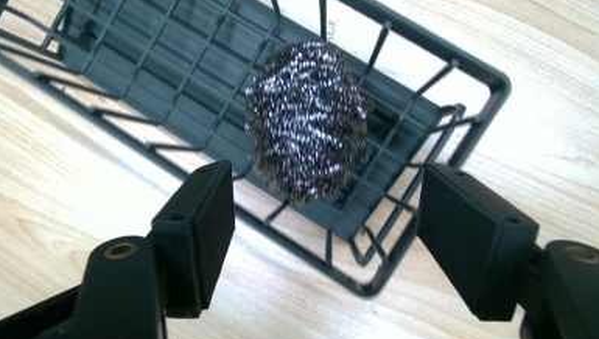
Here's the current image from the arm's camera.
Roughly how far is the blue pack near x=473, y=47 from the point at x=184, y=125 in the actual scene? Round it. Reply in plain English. I don't see the blue pack anywhere in the frame.
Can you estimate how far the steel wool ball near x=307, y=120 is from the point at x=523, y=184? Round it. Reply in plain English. I'd say 6 inches.
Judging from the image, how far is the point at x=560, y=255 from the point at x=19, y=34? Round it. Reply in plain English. roughly 13 inches
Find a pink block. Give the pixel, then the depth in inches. I can't answer that: there isn't a pink block in the photo.
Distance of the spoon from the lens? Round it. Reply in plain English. The camera can't see the spoon from here.
